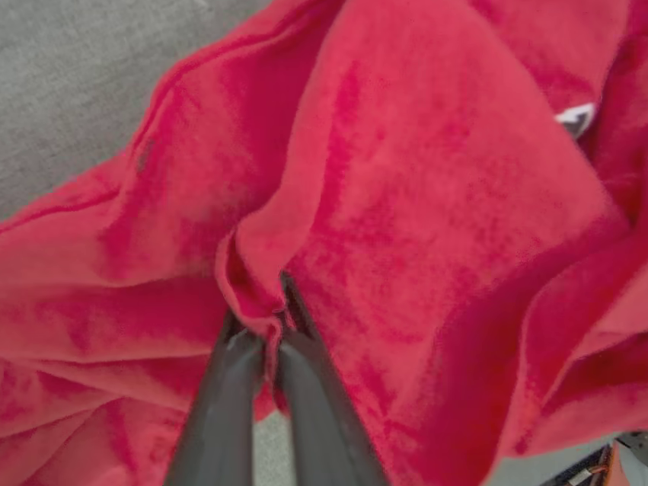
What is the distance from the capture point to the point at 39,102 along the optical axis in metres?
0.10

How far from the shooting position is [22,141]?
105 mm

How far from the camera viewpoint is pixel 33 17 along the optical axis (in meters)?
0.10

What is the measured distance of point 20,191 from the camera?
0.11 meters

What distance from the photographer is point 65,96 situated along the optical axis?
10.6 centimetres

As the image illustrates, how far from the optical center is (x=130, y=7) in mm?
106

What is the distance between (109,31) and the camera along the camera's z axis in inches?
4.18

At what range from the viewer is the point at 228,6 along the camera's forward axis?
11.3 cm

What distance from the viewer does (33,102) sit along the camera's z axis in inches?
4.10
